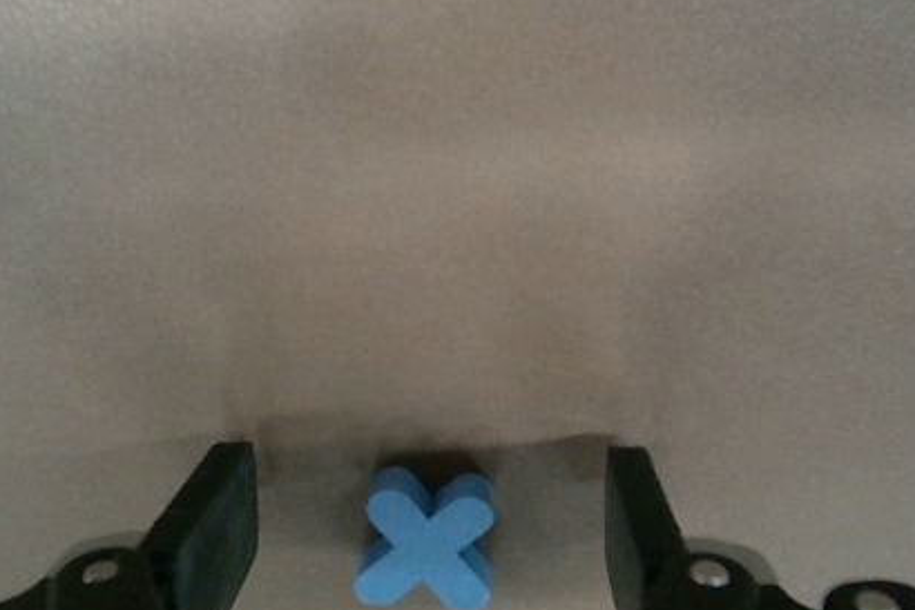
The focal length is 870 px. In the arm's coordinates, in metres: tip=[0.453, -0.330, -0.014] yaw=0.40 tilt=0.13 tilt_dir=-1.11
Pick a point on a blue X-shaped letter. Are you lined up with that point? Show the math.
Blue X-shaped letter: pixel (427, 535)
Spot straight below the gripper: (428, 515)
Gap right in the image ≈ 0.000 m
Gap up in the image ≈ 0.006 m (measured parallel to the ground, though from here the point appears below the landing spot)
Image right, in the arm's axes = (cos(yaw), sin(yaw)) = (cos(0.40), sin(0.40)) = (0.921, 0.389)
Image up, in the arm's axes = (-sin(yaw), cos(yaw)) = (-0.389, 0.921)
Move = gap right × image right + gap up × image up = 0.000 × (0.921, 0.389) + 0.006 × (-0.389, 0.921) = (-0.002, 0.006) m
New position = tip + move = (0.453, -0.330) + (-0.002, 0.006) = (0.451, -0.324) m
Distance to move = √((-0.002)² + 0.006²) = 0.006 m
Lined up (within 0.02 m)? 0.006 < 0.02, so yes
